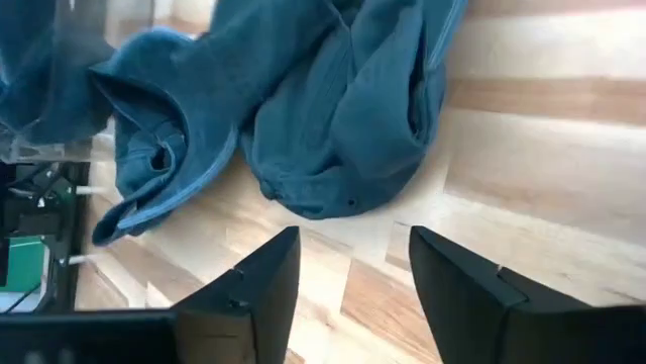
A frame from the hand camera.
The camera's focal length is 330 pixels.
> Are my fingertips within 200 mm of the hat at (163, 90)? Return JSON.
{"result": false}
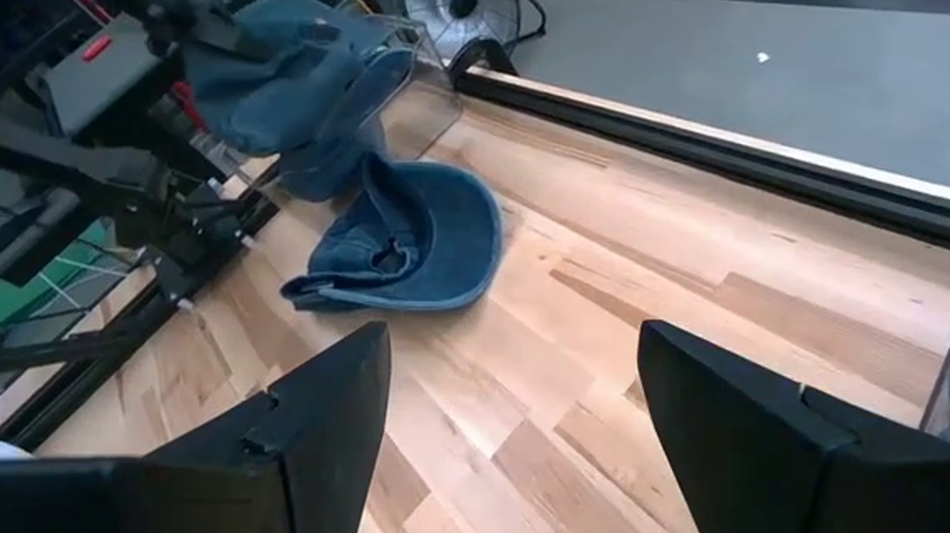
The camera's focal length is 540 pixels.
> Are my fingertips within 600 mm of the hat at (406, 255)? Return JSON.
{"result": true}
